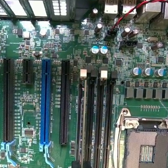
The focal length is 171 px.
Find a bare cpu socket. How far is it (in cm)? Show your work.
Location: (146, 153)
Edge pixels: (125, 152), (167, 155)
Size in the image = sqrt((167 - 125)^2 + (155 - 152)^2) = 42 px
Actual size ≈ 4.9 cm
Depth = focal length * actual size / size in the image = 171 * 4.9 / 42 = 20.0 cm
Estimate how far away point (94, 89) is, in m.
0.188
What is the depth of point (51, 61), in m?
0.184
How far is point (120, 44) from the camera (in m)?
0.181
